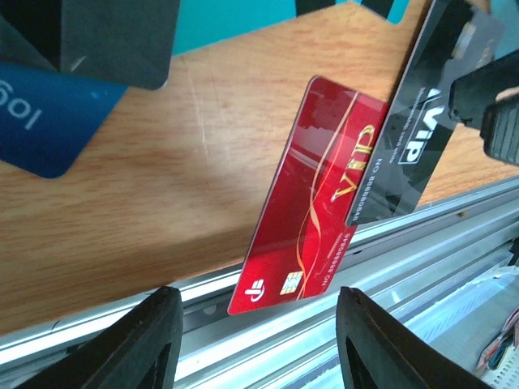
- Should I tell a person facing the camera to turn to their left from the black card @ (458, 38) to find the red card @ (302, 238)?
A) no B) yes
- A)
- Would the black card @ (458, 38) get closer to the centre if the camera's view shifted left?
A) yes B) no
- B)
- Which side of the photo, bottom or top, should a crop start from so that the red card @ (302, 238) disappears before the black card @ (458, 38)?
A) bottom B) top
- A)
